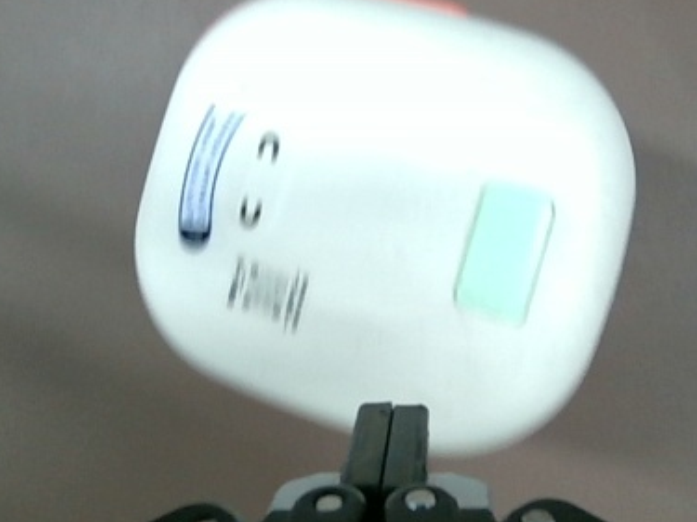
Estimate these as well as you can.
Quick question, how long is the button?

4.9 cm

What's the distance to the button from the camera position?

25.6 cm

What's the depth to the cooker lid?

26.1 cm

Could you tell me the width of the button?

2.8 cm

